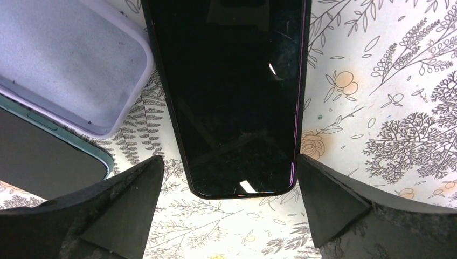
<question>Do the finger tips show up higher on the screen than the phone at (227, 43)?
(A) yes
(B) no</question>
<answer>B</answer>
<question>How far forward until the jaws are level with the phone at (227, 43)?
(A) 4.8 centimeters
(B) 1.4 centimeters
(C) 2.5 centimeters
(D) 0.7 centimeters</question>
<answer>C</answer>
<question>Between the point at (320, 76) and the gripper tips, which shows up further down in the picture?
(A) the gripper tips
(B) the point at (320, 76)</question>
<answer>A</answer>
